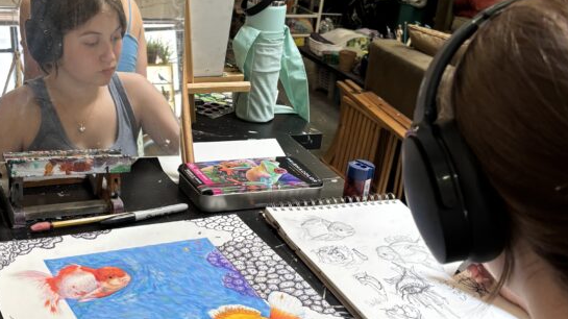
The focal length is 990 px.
- Please tell me whether the black over-ear headphones at column 451, row 169 or the paintbrush at column 109, row 218 is farther from the camera.
- the paintbrush
- Need to know how long the paintbrush at column 109, row 218 is before moving on.
- approximately 22.5 centimeters
- How long is the black over-ear headphones at column 451, row 169 at its longest point?
- approximately 20.7 centimeters
